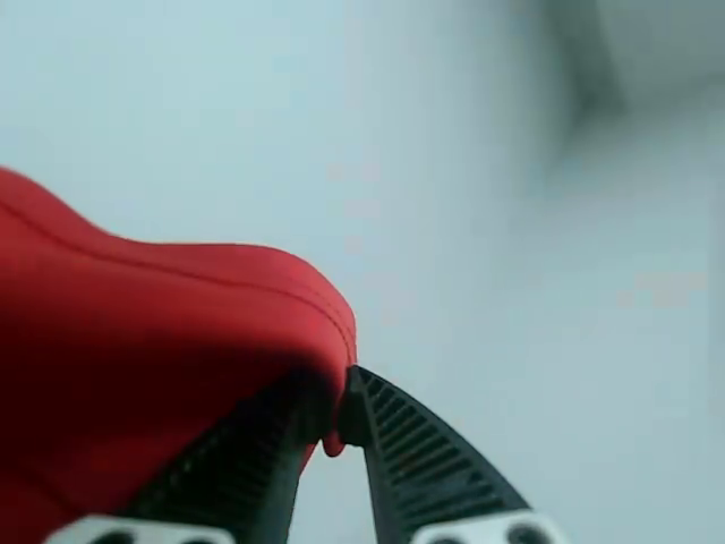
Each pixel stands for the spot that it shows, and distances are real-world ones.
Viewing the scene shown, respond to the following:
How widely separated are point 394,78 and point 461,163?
15.1 centimetres

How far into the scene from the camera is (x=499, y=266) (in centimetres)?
74.7

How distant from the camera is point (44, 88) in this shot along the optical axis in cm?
38.1

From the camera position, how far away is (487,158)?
731mm

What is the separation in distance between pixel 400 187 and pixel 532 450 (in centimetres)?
33.4

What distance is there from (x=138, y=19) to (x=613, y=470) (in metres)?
0.601

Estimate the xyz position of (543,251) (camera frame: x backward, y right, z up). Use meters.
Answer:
(-0.742, 0.246, 0.032)

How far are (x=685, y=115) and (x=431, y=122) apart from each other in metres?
0.446

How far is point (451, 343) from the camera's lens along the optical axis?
0.684 m

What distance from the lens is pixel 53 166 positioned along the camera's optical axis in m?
0.387

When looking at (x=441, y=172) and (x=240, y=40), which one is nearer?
(x=240, y=40)

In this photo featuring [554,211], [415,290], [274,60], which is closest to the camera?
[274,60]

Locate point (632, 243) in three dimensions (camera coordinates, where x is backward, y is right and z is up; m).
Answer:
(-0.688, 0.347, 0.040)

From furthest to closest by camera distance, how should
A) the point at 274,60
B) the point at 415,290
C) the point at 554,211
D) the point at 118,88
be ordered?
1. the point at 554,211
2. the point at 415,290
3. the point at 274,60
4. the point at 118,88

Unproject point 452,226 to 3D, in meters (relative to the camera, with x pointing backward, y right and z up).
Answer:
(-0.683, 0.105, 0.063)

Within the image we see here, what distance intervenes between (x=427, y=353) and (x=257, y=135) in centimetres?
33.6

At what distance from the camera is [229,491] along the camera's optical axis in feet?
0.282

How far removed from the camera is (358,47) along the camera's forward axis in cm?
57.2

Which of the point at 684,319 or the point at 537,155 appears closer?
the point at 684,319

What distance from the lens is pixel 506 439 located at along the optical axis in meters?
0.577

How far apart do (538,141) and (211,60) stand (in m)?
0.538

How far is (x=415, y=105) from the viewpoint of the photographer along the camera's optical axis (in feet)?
2.076

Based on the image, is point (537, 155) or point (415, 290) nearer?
point (415, 290)
